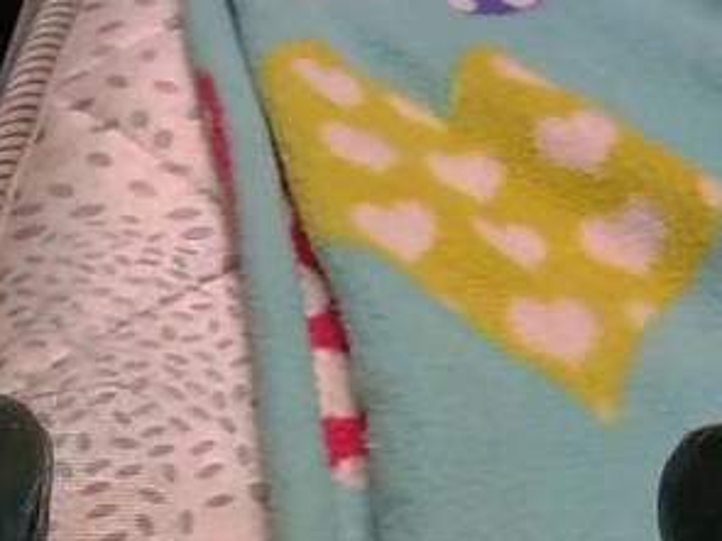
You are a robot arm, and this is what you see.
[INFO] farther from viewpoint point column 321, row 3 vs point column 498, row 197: point column 321, row 3
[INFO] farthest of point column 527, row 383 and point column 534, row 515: point column 527, row 383
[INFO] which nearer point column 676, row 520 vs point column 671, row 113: point column 676, row 520
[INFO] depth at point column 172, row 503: 18 centimeters
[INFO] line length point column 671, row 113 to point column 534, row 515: 15 centimeters
